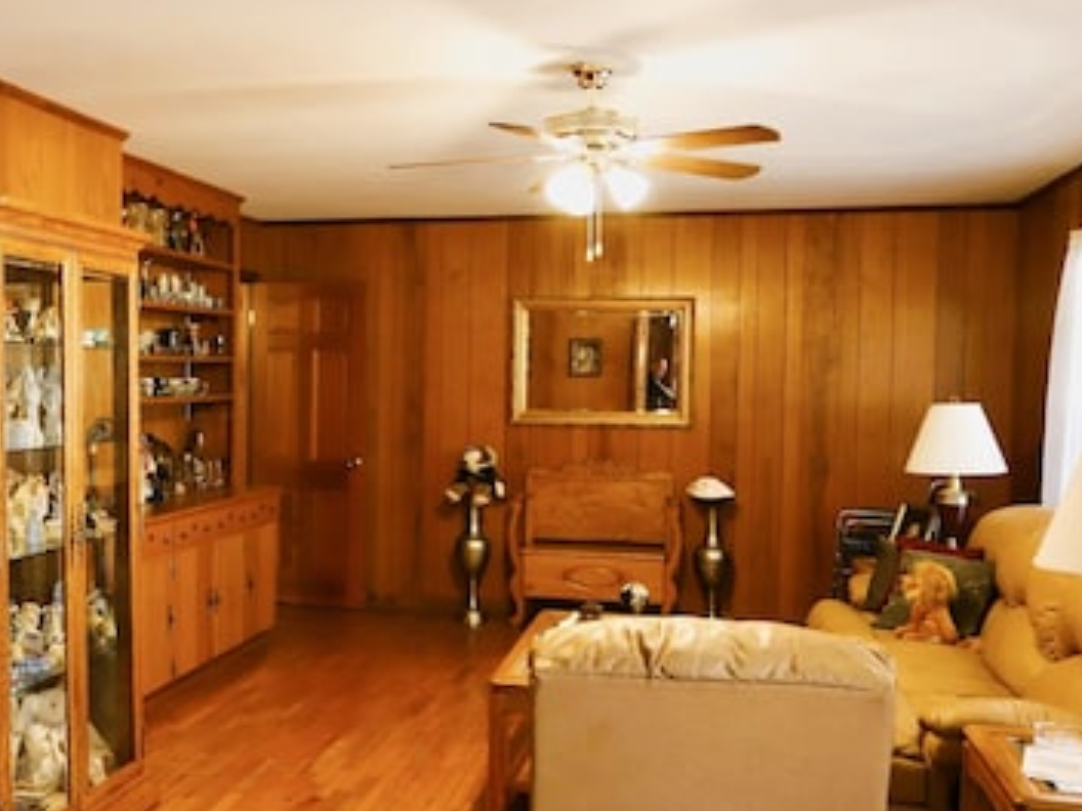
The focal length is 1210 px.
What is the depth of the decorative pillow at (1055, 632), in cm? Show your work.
Endpoints: (1043, 603), (1059, 660)
Actual size ≈ 18.7 cm
Size in the image = √((1059 - 1043)² + (660 - 603)²) = 59 px
Depth = focal length × actual size / size in the image = 1210 × 18.7 / 59 = 383.5 cm
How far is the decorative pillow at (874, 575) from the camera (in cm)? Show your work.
Endpoints: (887, 538), (868, 612)
Actual size ≈ 32.2 cm
Size in the image = √((887 - 868)² + (612 - 538)²) = 76 px
Depth = focal length × actual size / size in the image = 1210 × 32.2 / 76 = 512.7 cm
